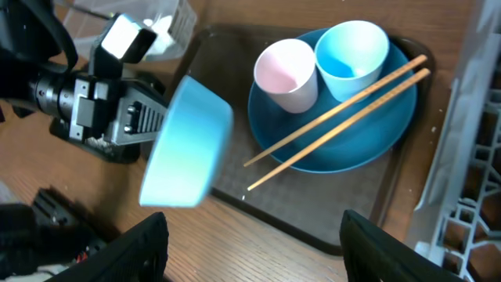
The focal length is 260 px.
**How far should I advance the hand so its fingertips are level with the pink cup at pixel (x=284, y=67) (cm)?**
28.3 cm.

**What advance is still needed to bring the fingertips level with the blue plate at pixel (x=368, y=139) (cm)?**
21.7 cm.

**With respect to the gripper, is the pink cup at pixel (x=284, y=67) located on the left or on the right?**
Right.

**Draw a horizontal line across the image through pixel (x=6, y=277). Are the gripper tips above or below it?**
Above.

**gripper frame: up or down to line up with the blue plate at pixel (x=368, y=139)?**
Down.

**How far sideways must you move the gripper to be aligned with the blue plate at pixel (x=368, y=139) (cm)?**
Right 14.8 cm.

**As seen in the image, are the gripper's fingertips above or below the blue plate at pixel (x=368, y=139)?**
Below.

